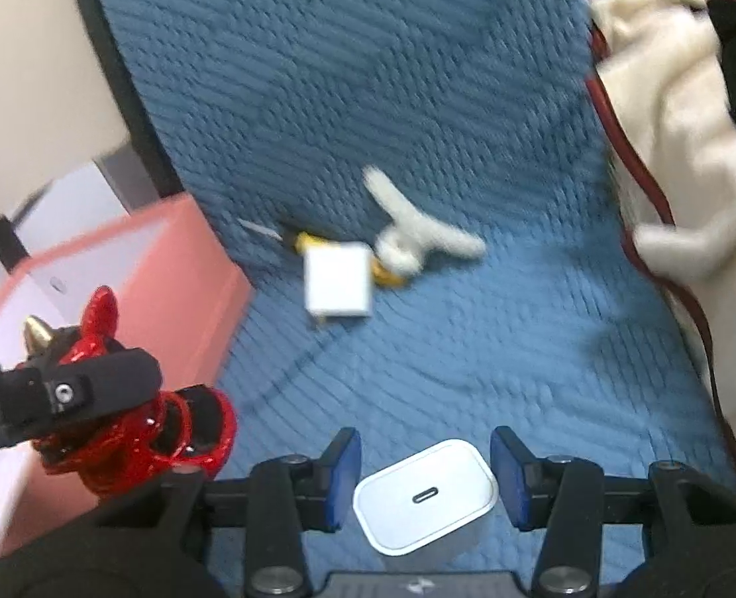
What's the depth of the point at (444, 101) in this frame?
35.4 centimeters.
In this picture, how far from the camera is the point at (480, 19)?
30.8 centimeters.
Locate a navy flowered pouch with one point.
Can't see any navy flowered pouch.
